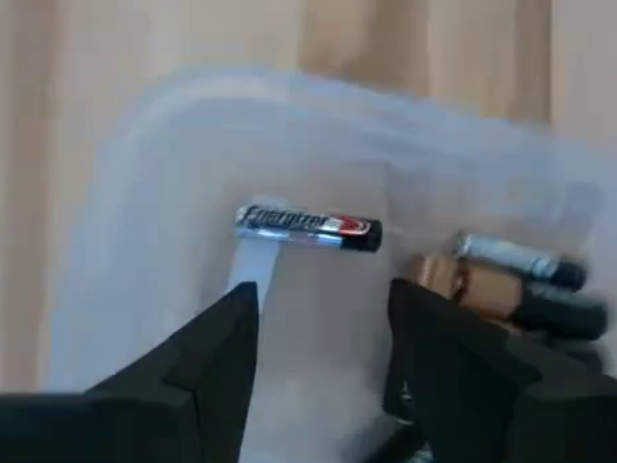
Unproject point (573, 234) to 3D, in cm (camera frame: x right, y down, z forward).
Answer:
(8.9, 0.1, 15.2)

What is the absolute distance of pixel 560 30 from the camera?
0.15 metres

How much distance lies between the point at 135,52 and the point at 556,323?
15.3 cm

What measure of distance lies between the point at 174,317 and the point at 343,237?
0.182 feet

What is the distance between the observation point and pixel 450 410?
0.248 feet

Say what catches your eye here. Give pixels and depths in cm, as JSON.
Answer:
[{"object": "battery", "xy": [307, 226], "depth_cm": 12.6}]

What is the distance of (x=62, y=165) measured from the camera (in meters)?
0.12

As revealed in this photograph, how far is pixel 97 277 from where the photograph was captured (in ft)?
0.41

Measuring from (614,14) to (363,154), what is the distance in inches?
4.09

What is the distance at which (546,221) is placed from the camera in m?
0.15

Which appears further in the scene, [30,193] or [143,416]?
[30,193]

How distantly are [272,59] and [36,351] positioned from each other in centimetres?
11.2

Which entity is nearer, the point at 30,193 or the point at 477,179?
the point at 30,193

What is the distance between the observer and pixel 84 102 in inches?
5.00

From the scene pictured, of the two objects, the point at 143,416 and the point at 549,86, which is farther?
the point at 549,86

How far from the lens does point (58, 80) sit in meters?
0.13

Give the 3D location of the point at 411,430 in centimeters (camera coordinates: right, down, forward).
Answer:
(3.2, 6.2, 13.9)

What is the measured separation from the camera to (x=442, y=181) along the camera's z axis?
145 mm
